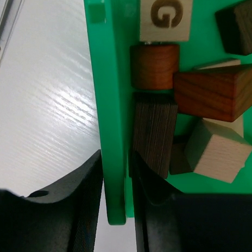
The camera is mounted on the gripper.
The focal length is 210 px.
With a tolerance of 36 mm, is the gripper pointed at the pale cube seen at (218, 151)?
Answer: No.
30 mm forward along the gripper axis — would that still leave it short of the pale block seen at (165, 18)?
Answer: Yes.
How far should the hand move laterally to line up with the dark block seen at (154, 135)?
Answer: Right by 27 mm.
